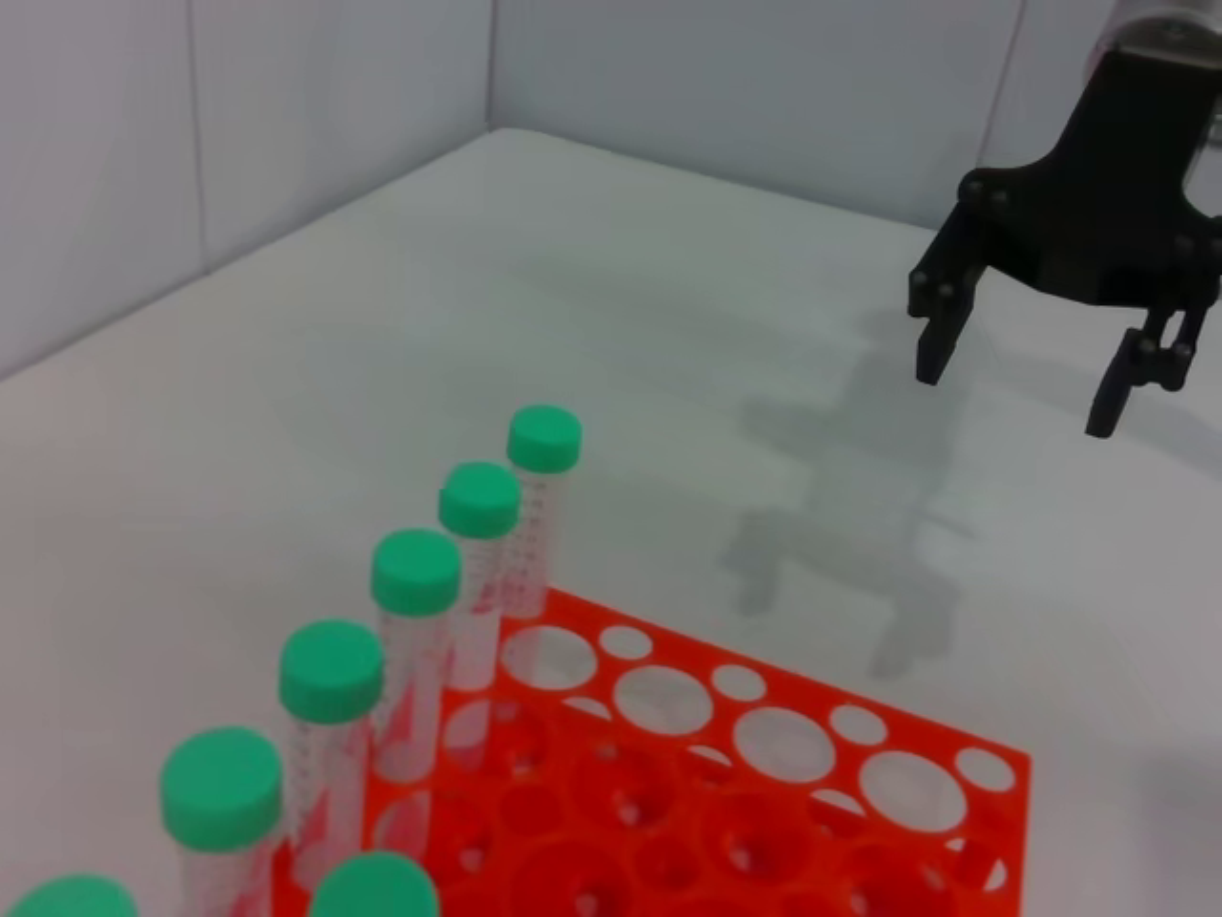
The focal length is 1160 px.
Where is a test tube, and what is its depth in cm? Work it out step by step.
Pixel: (222, 778)
Opposite edges: (163, 821), (277, 821)
Apparent span = 277 - 163 = 114 px
Real span: about 1.9 cm
Depth = focal length * real span / apparent span = 1160 * 1.9 / 114 = 19.3 cm
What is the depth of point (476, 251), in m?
0.73
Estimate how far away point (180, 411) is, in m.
0.53
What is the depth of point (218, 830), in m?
0.21
